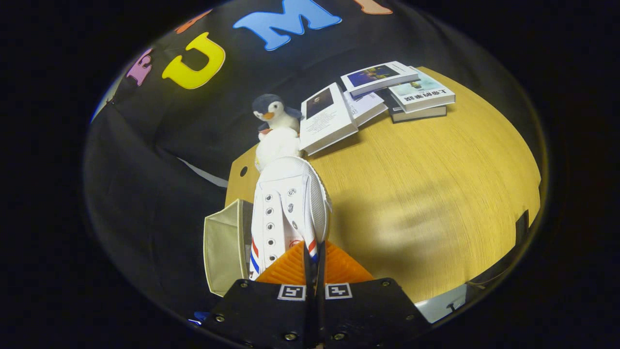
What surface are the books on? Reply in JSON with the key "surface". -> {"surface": "light wooden table"}
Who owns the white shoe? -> Can't tell from the photo
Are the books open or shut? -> Shut
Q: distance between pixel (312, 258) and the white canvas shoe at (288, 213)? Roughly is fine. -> 55 mm
